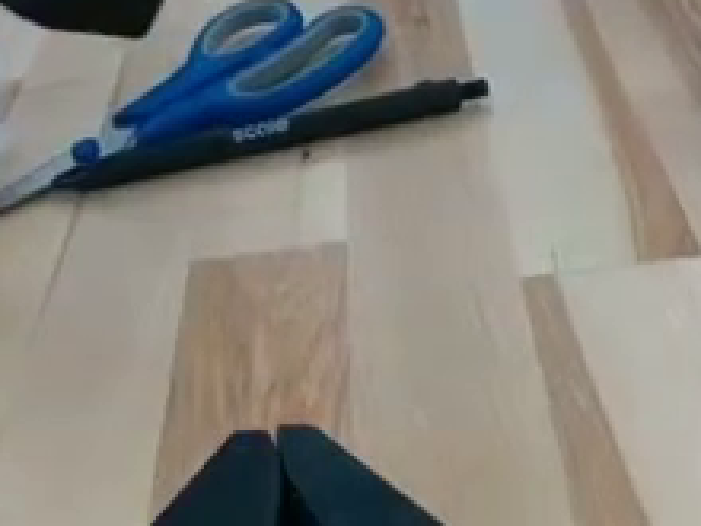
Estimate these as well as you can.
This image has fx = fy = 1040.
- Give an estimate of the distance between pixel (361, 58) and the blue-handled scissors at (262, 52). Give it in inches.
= 1.5
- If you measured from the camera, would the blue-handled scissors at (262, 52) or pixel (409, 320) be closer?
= pixel (409, 320)
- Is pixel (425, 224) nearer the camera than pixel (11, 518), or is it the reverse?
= pixel (11, 518)
